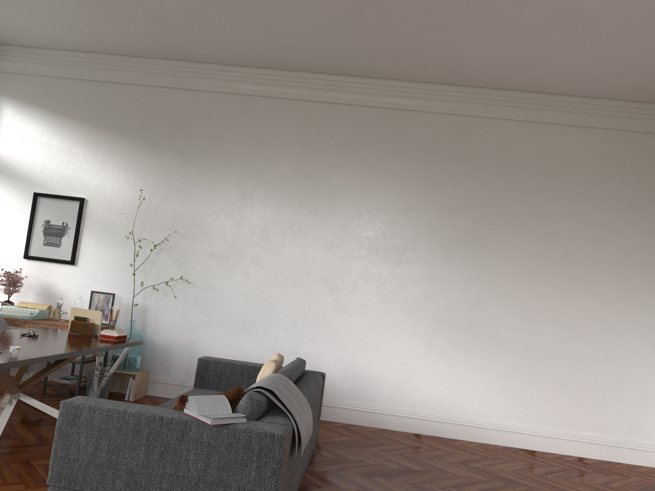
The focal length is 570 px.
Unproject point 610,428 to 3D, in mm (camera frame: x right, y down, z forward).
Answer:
(3076, 1857, 6162)

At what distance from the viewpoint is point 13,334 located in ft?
15.3

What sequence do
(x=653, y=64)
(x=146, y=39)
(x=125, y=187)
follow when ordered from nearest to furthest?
(x=653, y=64) < (x=146, y=39) < (x=125, y=187)

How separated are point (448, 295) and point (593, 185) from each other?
6.70 feet

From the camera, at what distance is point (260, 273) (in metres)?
6.60

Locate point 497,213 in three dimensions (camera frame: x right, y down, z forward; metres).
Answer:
(1.94, -0.51, 6.44)

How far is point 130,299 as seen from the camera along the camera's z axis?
6694 millimetres

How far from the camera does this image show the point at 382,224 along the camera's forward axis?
21.4ft

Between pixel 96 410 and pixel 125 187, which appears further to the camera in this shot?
pixel 125 187

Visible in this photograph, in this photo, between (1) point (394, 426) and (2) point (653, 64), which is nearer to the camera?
(2) point (653, 64)

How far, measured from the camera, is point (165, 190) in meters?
6.77

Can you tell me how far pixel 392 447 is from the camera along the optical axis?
5519mm

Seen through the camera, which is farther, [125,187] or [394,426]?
[125,187]

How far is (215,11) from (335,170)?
2.13m

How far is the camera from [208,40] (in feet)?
20.4

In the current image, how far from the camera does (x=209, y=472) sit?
295cm

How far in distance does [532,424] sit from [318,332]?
2.57 m

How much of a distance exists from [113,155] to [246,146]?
1632 millimetres

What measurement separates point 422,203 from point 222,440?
4.22 metres

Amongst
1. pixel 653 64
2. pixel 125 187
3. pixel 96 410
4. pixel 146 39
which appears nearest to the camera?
pixel 96 410

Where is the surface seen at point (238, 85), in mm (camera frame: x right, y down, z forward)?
(-1058, -2061, 6771)

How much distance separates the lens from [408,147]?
658 cm

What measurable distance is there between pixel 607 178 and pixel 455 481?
12.6 ft
